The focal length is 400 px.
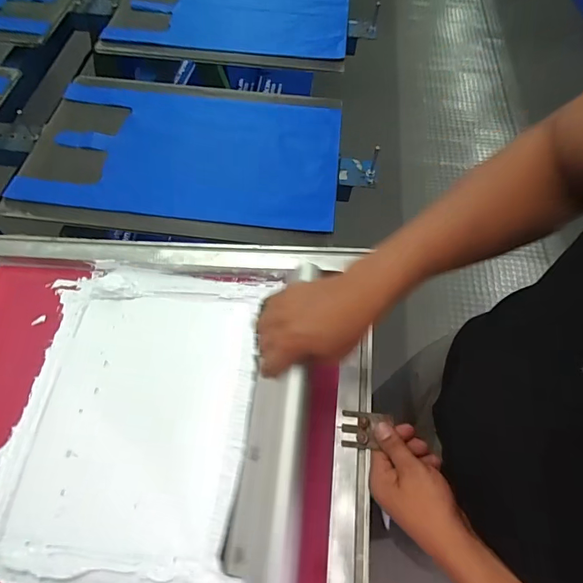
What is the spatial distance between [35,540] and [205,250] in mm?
394

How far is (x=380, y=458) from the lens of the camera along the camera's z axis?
0.42 meters

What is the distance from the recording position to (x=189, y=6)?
1005 mm

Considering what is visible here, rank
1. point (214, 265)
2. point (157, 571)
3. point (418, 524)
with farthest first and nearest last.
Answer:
point (214, 265) → point (157, 571) → point (418, 524)

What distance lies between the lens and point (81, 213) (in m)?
0.70

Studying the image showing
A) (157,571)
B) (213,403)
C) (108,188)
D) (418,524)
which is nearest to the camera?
(418,524)

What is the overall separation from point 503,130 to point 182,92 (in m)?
1.71

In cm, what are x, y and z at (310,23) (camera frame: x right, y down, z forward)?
(4.7, -67.9, 99.6)

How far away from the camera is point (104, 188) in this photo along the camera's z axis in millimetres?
732

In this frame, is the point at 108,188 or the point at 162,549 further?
the point at 108,188

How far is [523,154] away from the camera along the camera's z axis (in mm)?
366

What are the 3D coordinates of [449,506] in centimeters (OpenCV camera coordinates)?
(13.9, 18.9, 36.1)

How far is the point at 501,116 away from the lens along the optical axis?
208.2 centimetres

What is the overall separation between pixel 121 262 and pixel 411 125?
1.87 metres

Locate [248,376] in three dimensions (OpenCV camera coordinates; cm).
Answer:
(-5.3, 10.3, 48.7)

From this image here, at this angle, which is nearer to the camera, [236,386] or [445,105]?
[236,386]

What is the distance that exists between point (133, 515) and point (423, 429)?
40.2 centimetres

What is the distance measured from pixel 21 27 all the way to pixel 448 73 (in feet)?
6.82

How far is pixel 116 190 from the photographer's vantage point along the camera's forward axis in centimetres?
72.9

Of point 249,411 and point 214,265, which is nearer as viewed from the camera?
point 249,411

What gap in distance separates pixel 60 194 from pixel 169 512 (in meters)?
0.57

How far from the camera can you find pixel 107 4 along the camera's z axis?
103.2cm

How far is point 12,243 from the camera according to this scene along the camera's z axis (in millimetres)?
618
